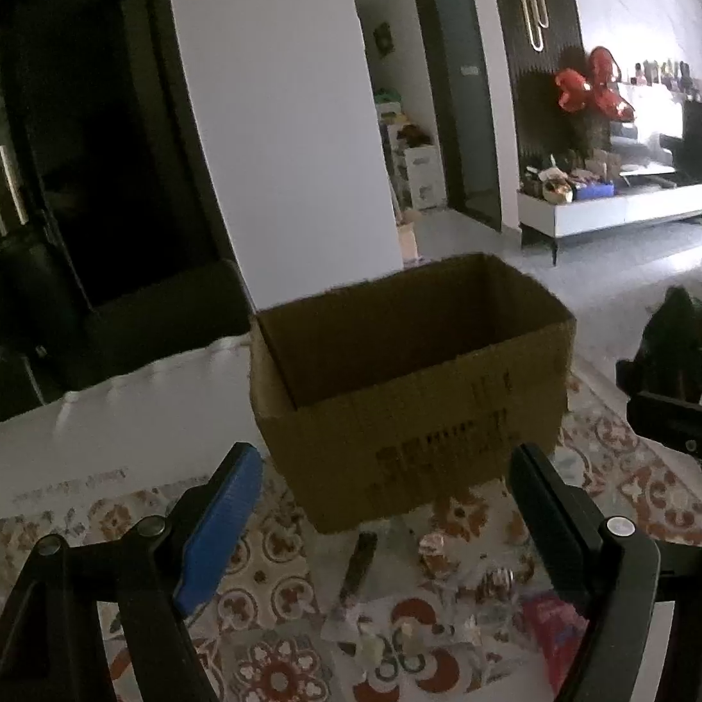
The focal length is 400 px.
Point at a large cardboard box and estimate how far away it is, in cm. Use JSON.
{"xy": [395, 393], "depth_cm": 24.2}
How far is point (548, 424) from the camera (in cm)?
31.0
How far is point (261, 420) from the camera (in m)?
0.23
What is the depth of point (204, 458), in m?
0.41
